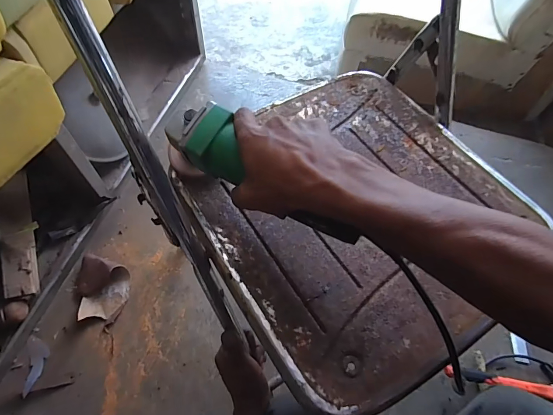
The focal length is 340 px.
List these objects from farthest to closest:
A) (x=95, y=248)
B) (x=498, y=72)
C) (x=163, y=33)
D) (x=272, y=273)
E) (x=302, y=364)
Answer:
(x=498, y=72), (x=163, y=33), (x=95, y=248), (x=272, y=273), (x=302, y=364)

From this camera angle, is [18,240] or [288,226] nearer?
[288,226]

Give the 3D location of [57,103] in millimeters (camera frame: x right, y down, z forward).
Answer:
(-343, -163, 518)

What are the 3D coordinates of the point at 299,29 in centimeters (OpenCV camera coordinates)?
(9.8, -77.6, 148.9)

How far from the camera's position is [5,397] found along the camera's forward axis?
2.099 feet

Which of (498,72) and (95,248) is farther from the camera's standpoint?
(498,72)

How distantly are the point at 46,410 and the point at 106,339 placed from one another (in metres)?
0.152

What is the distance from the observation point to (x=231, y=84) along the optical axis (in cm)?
110.6

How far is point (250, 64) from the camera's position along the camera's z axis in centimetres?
136.2

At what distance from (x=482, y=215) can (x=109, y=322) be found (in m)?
0.729

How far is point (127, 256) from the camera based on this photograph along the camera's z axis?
2.605 feet

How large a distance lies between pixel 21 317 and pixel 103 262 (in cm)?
17.9

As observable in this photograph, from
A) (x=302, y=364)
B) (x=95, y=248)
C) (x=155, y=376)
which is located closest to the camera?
(x=302, y=364)

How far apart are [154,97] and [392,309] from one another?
898mm

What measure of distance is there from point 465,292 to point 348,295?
127 millimetres

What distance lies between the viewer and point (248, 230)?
39.8 centimetres

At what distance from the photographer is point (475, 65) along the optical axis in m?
1.150

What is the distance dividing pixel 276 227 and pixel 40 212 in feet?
2.038

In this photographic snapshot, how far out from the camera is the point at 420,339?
34.5cm

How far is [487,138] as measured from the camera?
102.8 cm

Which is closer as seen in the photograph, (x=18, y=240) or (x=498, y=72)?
(x=18, y=240)

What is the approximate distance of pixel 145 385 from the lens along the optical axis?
0.664m

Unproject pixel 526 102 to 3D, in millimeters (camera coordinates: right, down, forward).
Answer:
(864, -363, 1219)
